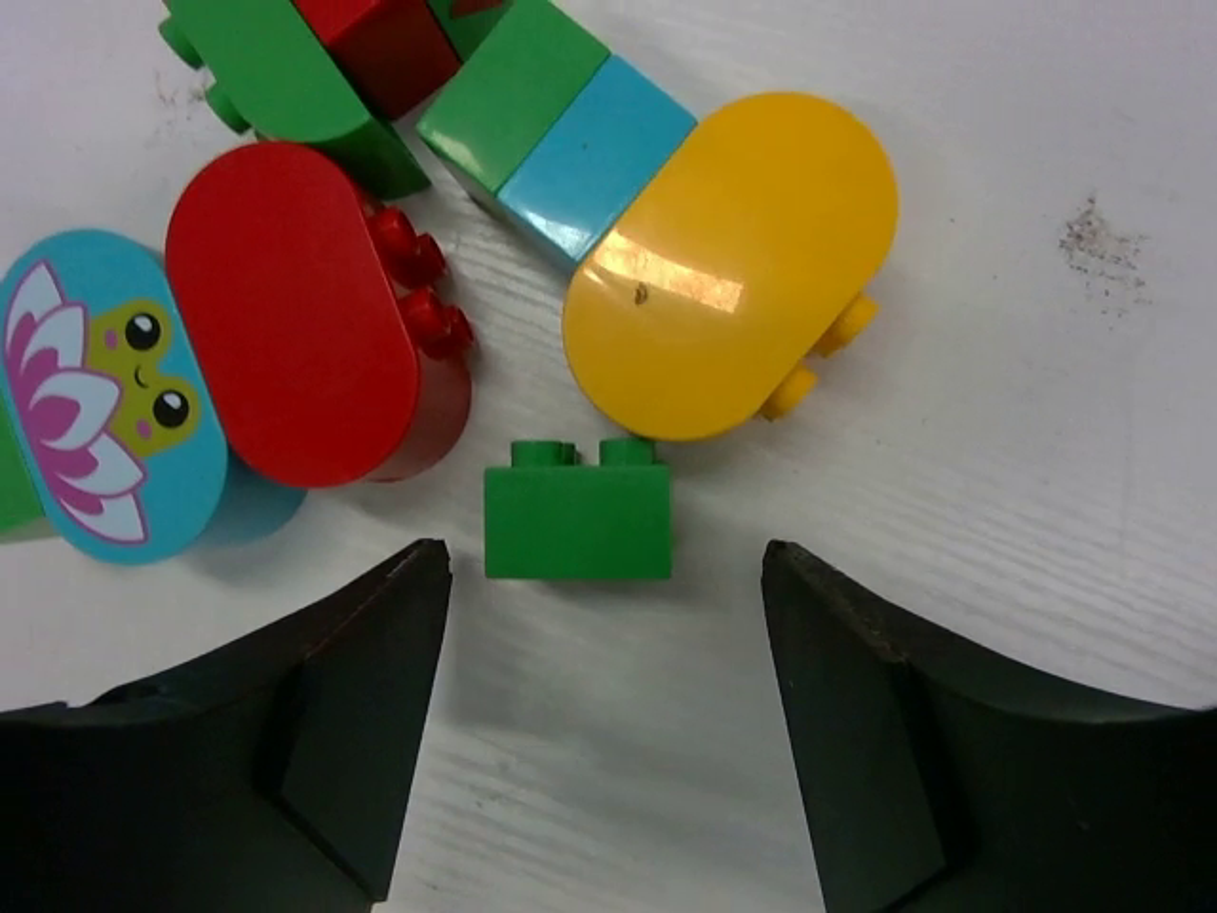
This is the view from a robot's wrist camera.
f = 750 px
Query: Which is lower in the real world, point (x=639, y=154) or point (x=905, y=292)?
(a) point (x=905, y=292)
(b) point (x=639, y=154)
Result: a
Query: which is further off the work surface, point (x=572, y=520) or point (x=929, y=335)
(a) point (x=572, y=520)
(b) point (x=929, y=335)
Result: a
